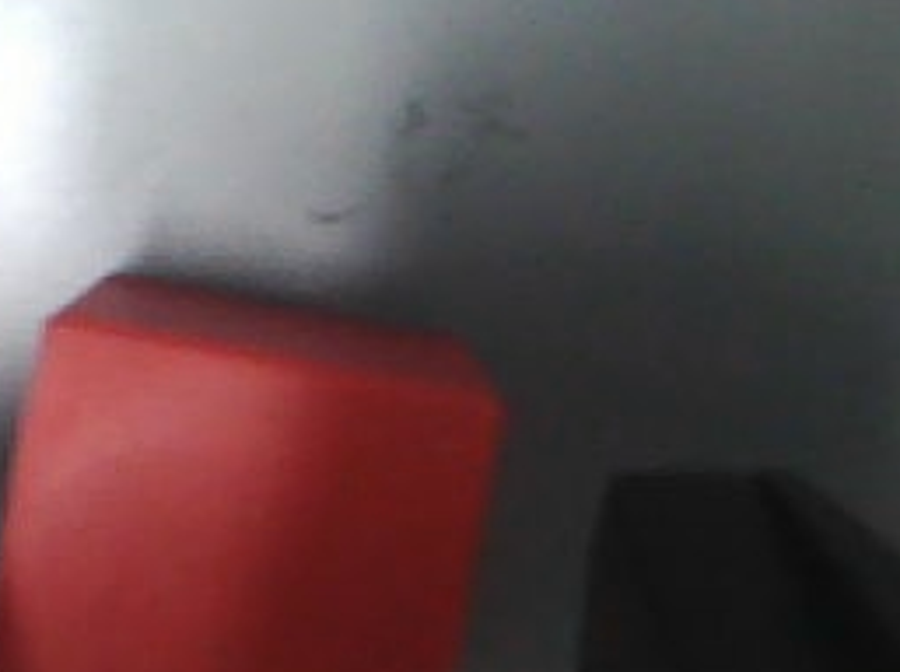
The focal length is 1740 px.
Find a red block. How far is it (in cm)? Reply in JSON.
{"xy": [236, 565], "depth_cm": 12.3}
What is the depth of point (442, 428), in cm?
12.3
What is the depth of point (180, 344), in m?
0.125
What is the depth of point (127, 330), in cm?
12.7
